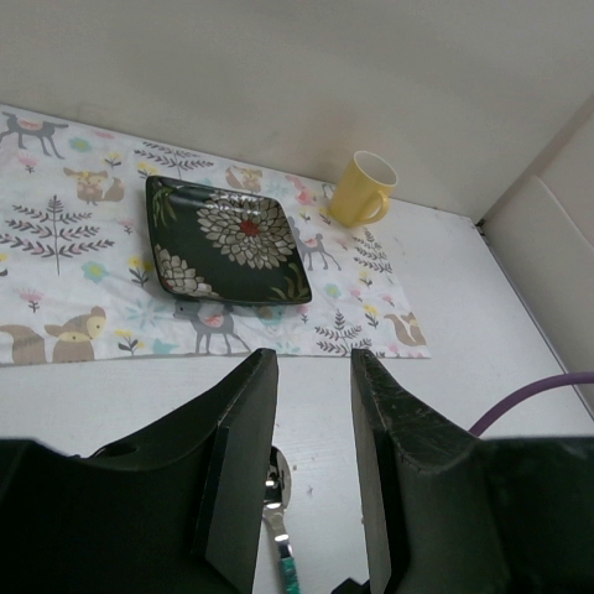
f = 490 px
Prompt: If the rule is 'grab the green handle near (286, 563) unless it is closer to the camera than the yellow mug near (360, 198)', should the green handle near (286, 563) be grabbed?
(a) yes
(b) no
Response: (b)

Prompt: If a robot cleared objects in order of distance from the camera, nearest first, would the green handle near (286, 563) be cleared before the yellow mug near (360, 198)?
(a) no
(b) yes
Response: (b)

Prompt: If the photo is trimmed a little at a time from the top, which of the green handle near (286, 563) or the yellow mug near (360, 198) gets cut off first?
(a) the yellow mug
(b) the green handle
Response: (a)

